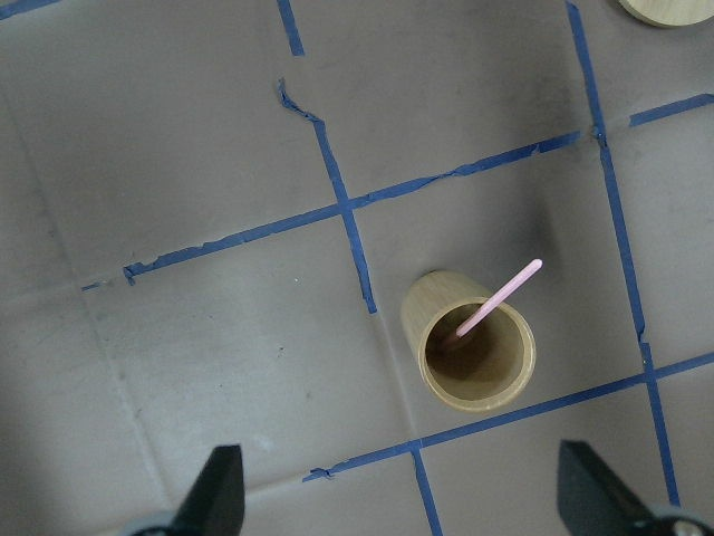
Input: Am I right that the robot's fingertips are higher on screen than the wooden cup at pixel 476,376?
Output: No
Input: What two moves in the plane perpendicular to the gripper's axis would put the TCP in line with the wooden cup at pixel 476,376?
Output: 7.9 cm right, 5.0 cm down
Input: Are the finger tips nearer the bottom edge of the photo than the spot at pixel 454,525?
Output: No
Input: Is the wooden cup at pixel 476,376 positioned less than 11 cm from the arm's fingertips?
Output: No
